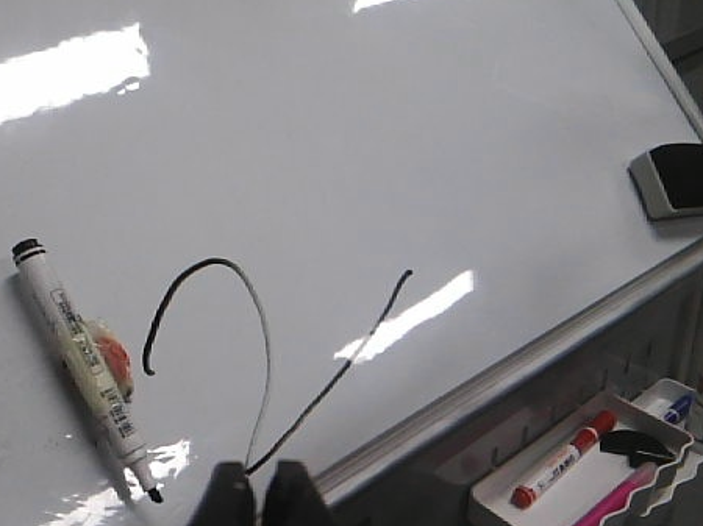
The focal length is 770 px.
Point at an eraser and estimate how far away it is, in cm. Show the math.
Location: (689, 180)
Edges: (686, 143), (696, 215)
Span in the image = √((696 - 686)² + (215 - 143)²) = 73 px
True span ≈ 6.0 cm
Depth = focal length × true span / span in the image = 770 × 6.0 / 73 = 63.3 cm
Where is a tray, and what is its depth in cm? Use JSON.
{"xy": [585, 484], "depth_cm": 62.1}
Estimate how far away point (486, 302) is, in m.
0.509
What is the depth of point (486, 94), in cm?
56.7
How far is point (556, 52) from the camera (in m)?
0.618
